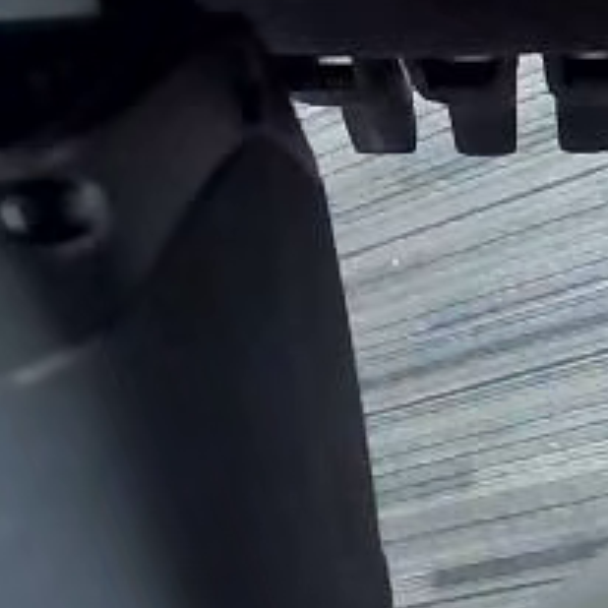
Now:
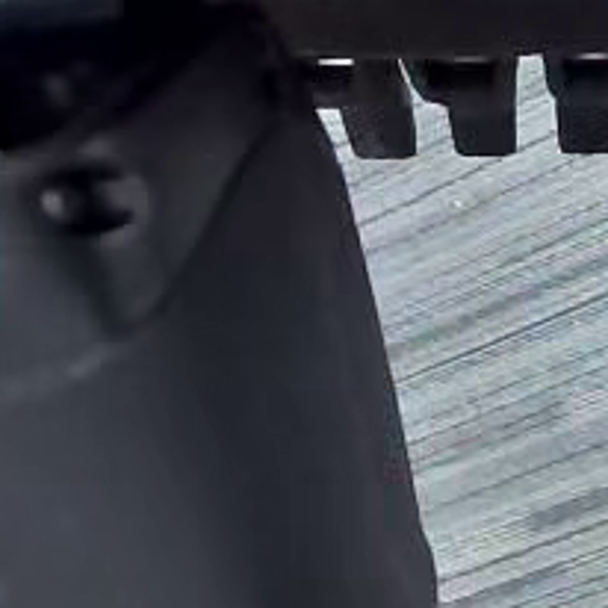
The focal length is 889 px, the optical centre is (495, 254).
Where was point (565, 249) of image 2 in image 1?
[491, 322]
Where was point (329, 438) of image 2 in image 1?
on the gripper
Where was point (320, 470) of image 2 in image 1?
on the gripper
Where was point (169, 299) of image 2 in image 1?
on the gripper
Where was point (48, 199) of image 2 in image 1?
on the gripper
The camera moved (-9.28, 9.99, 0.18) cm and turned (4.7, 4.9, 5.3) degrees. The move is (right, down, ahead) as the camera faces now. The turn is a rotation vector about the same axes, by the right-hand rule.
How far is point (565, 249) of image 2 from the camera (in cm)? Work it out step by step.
Same point in image 1: (491, 322)
Lens distortion: small
With the camera's turn undone = (491, 322) rotated by (-4.7, -4.9, -5.3) degrees = (424, 400)
Parallax in y = 400 - 249 = 151 px
Pixels from centre = 400 - 254 = 146 px
Depth = (focal length * move down - pixels from centre * move ahead) / parallax = (889 * 9.99 - 146 * 0.18) / 151 = (8881.11 - 26.28) / 151 = 8854.83 / 151 = 58.6 cm
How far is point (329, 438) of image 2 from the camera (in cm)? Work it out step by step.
Same point in image 1: it moves with the camera, so can't triangulate
Depth by eye: about 6.2 cm
